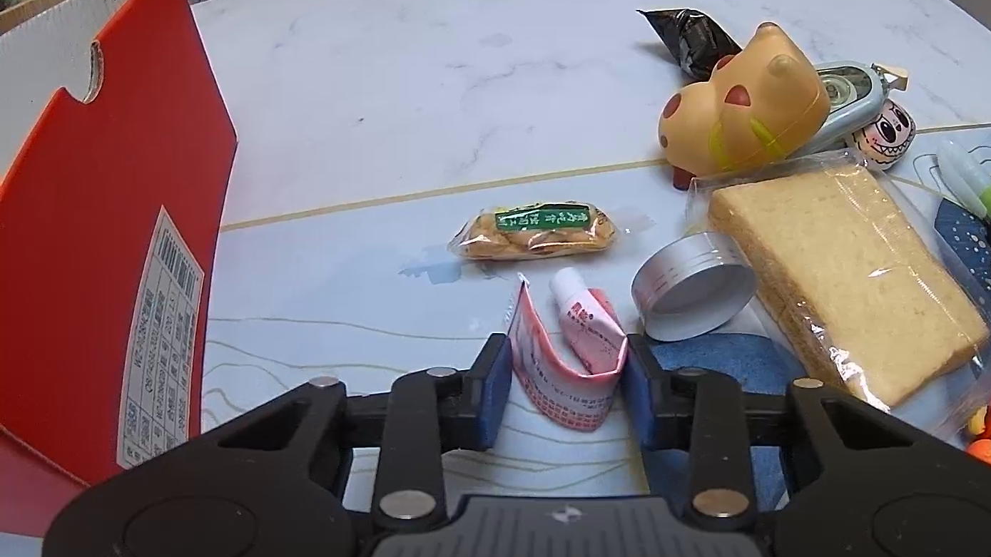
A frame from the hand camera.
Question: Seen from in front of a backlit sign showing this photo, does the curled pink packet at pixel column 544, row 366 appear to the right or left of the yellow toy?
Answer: Left

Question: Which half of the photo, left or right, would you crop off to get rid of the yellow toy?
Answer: Right

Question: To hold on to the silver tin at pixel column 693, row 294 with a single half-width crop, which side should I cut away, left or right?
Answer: Left

